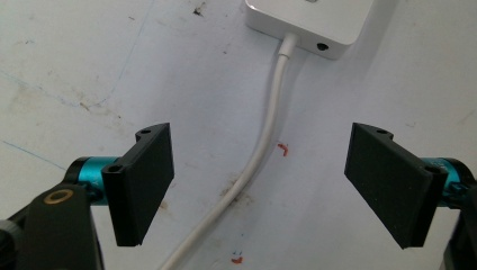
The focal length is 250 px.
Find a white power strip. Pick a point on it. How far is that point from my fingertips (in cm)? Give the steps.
Where the fingertips would meet: pixel (259, 151), depth ≈ 11.4 cm
White power strip: pixel (325, 20), depth ≈ 17.1 cm
Ahead = object depth - fingertip depth = 17.1 - 11.4 = 5.7 cm
Right of the fingertips ≈ 5.2 cm
Down from the fingertips ≈ -8.8 cm
Straight-line distance = √(ahead² + right² + down²) = √(5.7² + 5.2² + (-8.8)²) = 11.7 cm
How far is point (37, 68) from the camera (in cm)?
21.3
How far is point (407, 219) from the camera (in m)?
0.07
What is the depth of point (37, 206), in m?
0.06
